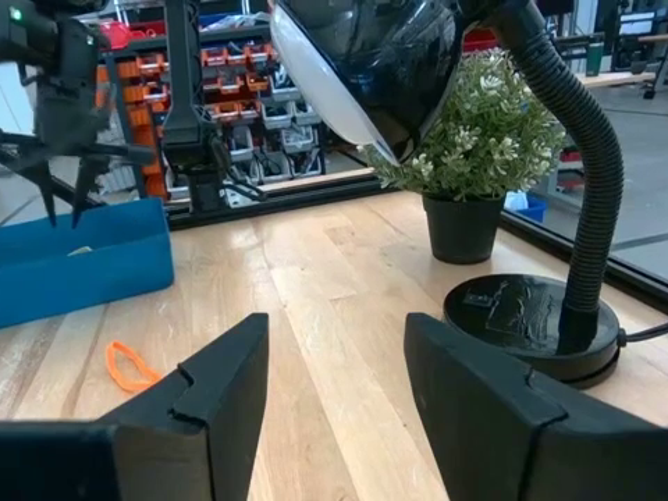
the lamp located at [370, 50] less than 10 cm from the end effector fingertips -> No
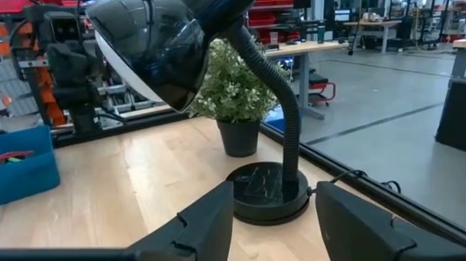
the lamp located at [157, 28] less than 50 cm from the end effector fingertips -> Yes
